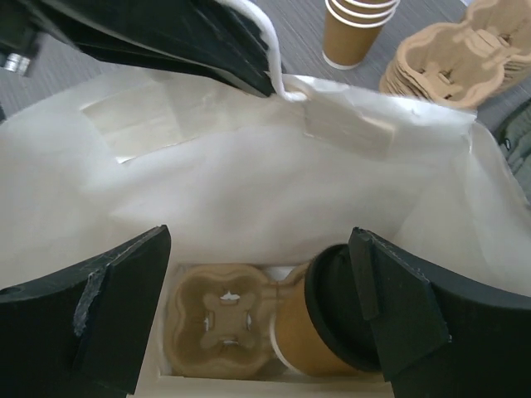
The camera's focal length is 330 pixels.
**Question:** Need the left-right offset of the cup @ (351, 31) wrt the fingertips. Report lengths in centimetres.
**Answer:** right by 10.6 centimeters

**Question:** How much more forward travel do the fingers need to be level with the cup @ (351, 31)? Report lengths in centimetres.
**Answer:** about 33.2 centimeters

